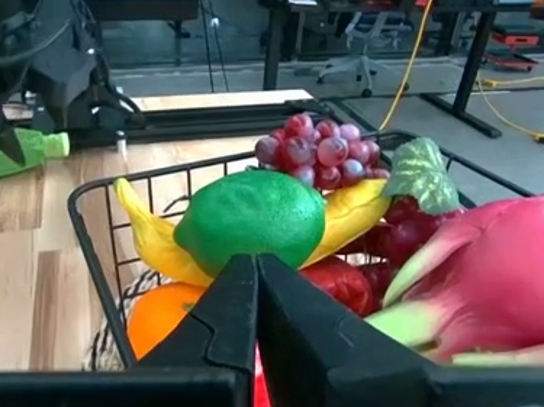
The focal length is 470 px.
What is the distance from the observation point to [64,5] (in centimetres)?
41.7

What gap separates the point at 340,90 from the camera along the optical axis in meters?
3.371

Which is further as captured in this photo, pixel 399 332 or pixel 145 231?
pixel 145 231

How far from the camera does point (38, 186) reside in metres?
0.502

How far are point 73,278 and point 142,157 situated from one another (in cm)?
23.1

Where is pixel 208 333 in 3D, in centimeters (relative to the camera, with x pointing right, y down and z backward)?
(-0.9, 1.8, -6.6)

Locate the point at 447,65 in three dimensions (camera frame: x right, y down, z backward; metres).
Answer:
(1.332, -1.062, -3.752)

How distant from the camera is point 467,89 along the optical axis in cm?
308.6

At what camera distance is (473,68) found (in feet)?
9.898

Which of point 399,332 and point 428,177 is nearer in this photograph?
point 399,332

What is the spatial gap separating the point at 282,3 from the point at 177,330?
2.324m

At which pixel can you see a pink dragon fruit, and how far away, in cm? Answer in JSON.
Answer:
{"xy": [509, 278], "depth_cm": 23.3}

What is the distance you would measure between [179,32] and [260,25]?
608 mm

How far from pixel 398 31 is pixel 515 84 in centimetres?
101.1

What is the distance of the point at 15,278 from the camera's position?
14.97 inches

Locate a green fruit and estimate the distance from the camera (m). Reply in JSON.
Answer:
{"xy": [248, 220], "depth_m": 0.249}

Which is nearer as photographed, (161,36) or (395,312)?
(395,312)

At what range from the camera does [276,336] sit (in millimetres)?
83

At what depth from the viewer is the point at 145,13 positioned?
88.5cm
